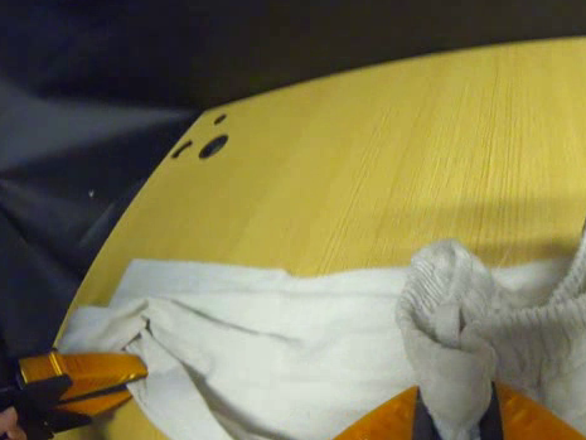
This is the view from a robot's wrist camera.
Guess how far point column 368, row 47 is from the lens. -> Around 43.4 cm
Q: distance between point column 366, row 30 and point column 368, row 47? -> Around 2.7 cm
Less than 20 cm between the lens and point column 366, row 30? Answer yes or no. -> No
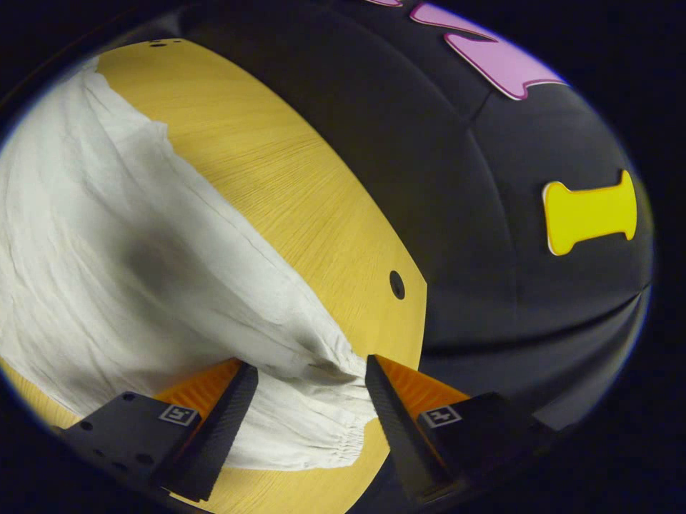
Guess how far point column 227, row 369 is from the lens. -> Around 10.8 cm
Q: distance between point column 204, row 164 and point column 312, row 124? -> Around 31.2 cm
Less than 20 cm between the lens and point column 381, row 165? Answer yes or no. -> No
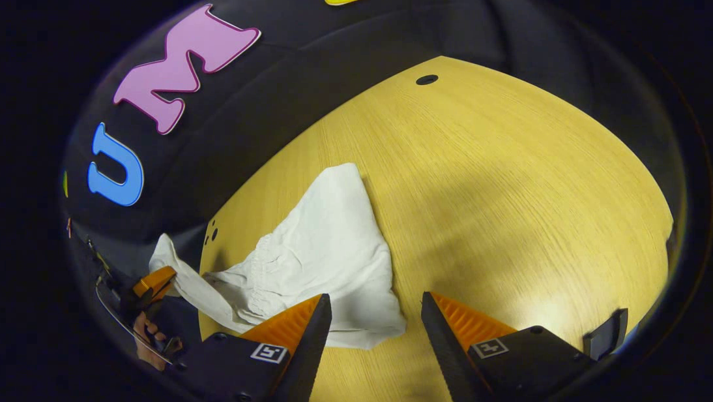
Guess how far point column 511, row 227 is from the lens. -> Around 17.1 cm
Q: distance between point column 313, row 100 and point column 248, row 154? -> Around 26.7 cm
Less than 23 cm between the lens and point column 313, row 100? Answer yes or no. -> No
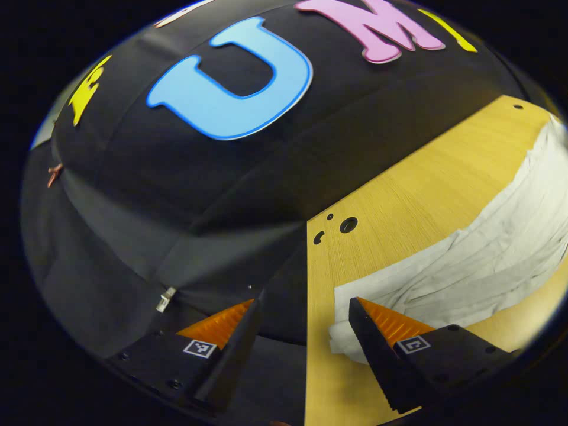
Guess how far point column 286, row 146 is from the lens. -> Around 40.2 cm
Q: distance between point column 190, row 229 and point column 316, row 248? -> Around 38.7 cm
Less than 31 cm between the lens and point column 190, row 229? Answer yes or no. -> No
